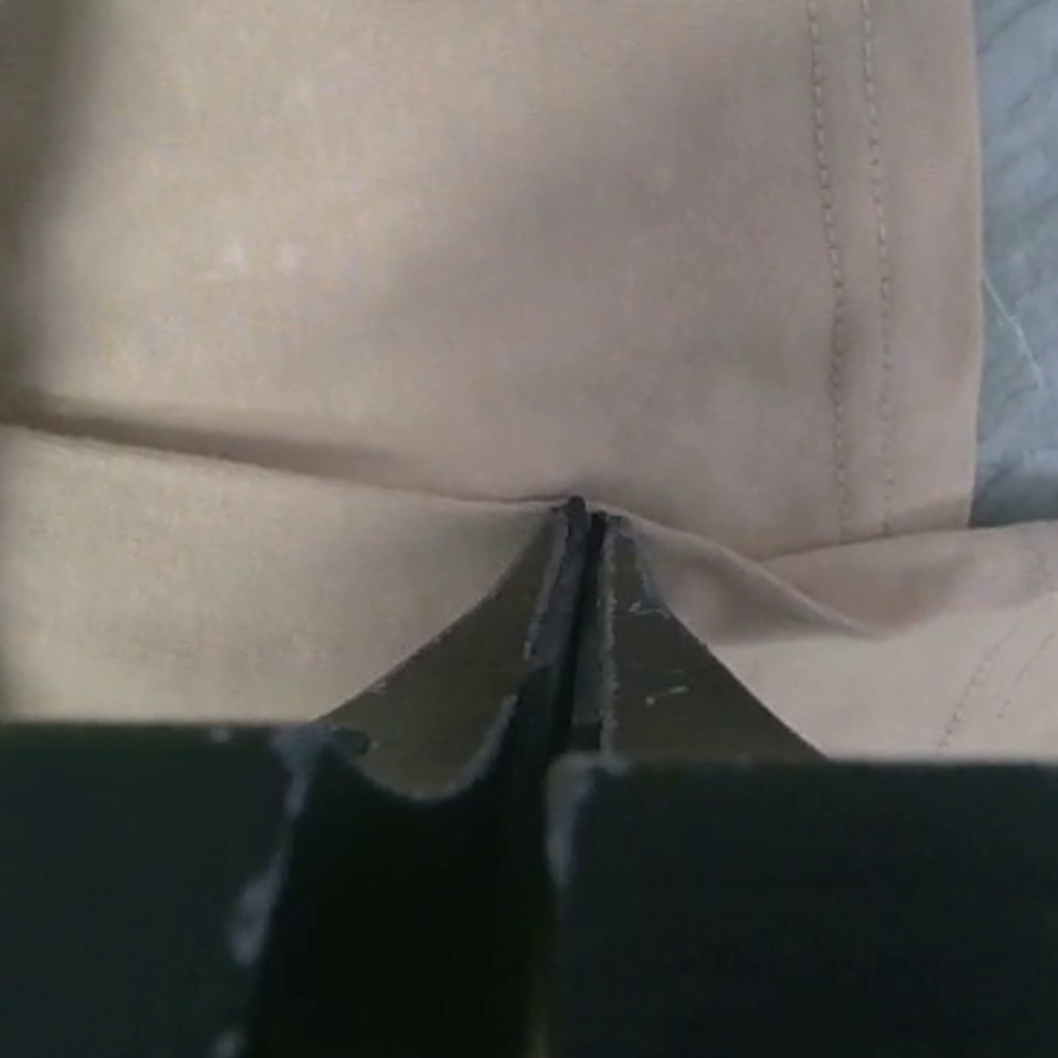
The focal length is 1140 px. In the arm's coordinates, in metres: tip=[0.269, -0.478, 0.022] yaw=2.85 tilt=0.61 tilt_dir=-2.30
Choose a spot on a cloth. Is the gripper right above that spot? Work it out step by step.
Cloth: at (302, 140)
Spot straight below the gripper: (586, 526)
Gap right in the picture ≈ -0.032 m
Gap up in the picture ≈ 0.052 m
Picture right, in the arm's axes = (cos(yaw), sin(yaw)) = (cos(2.85), sin(2.85)) = (-0.958, 0.287)
Picture up, in the arm's axes = (-sin(yaw), cos(yaw)) = (-0.287, -0.958)
Move = gap right · picture right + gap up · picture up = -0.032 · (-0.958, 0.287) + 0.052 · (-0.287, -0.958) = (0.016, -0.059) m
New position = tip + move = (0.269, -0.478) + (0.016, -0.059) = (0.285, -0.537) m
Length of the move = √(0.016² + (-0.059)²) = 0.061 m
Lined up (within 0.02 m)? 0.061 ≥ 0.02, so no
